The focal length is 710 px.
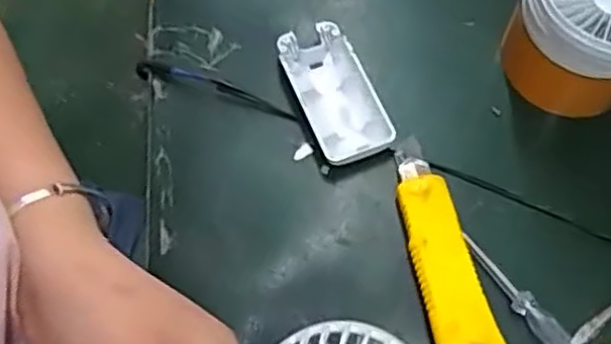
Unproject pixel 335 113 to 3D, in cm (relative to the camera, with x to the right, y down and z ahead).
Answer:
(1.9, -3.6, 43.6)

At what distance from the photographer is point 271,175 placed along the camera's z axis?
428mm

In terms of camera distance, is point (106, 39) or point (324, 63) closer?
point (324, 63)

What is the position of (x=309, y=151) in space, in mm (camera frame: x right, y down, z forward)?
(3, -12, 431)

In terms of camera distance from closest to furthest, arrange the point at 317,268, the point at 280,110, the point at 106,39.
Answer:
the point at 317,268 → the point at 280,110 → the point at 106,39

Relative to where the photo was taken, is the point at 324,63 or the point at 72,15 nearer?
the point at 324,63

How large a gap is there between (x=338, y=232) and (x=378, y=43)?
142mm

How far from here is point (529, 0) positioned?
394 millimetres

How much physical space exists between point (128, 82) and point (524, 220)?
0.995 m

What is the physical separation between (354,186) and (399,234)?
0.135ft

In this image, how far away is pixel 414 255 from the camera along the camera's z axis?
1.280ft

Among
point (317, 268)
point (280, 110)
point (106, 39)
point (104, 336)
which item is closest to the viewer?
point (104, 336)

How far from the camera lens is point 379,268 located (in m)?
0.400

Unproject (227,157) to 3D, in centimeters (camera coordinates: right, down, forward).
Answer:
(-4.7, -0.9, 43.5)

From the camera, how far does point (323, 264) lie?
40.1 centimetres

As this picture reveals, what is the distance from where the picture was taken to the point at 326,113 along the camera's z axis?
17.22 inches

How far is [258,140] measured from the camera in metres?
0.438

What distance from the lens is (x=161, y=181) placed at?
1.392 feet

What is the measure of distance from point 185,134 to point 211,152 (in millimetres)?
21

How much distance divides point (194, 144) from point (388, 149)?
4.67 inches

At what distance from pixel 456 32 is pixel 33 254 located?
0.299 meters

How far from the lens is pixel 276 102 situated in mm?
444
